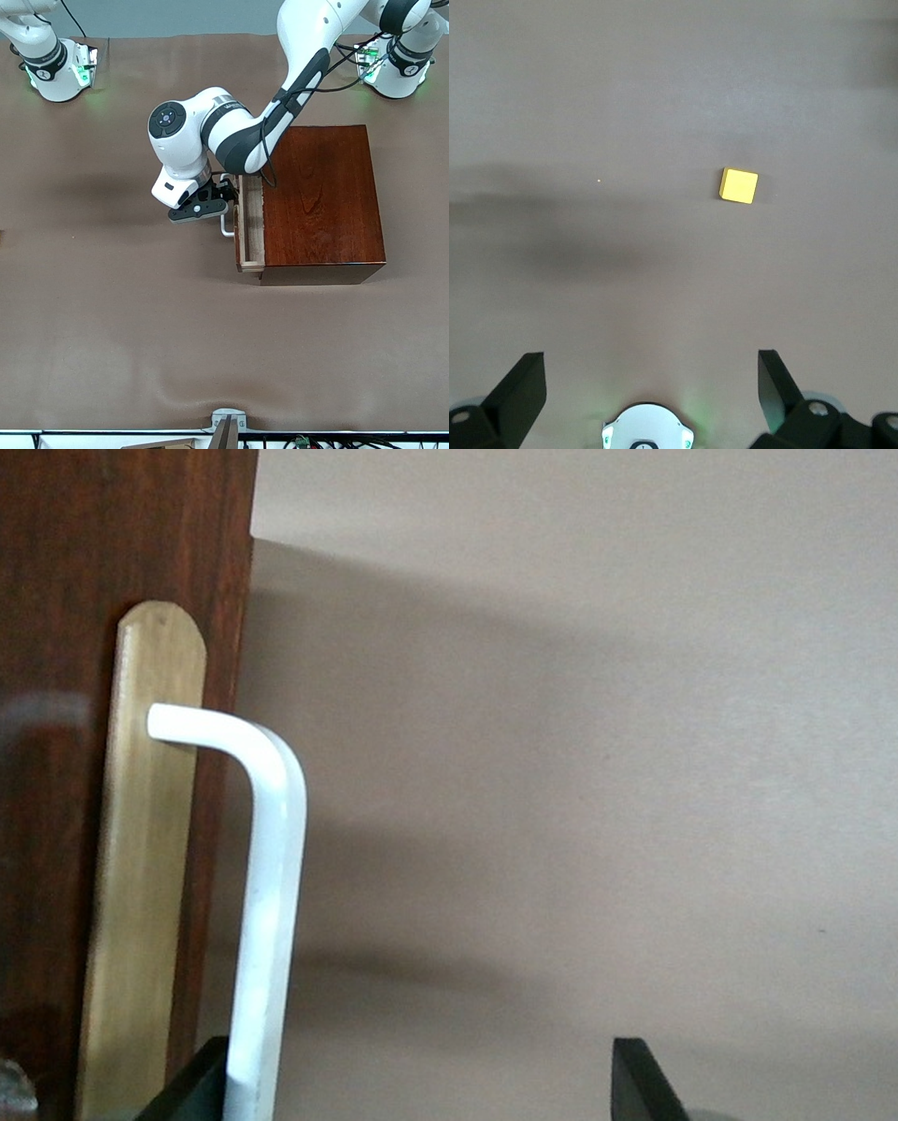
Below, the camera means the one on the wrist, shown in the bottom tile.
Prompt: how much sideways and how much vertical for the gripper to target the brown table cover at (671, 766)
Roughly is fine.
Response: right by 9 centimeters, up by 8 centimeters

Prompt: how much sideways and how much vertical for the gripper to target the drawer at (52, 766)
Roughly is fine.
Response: left by 7 centimeters, up by 8 centimeters

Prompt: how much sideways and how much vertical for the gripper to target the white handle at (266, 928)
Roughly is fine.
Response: left by 3 centimeters, up by 5 centimeters

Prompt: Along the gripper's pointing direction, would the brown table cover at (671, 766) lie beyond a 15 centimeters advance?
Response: no

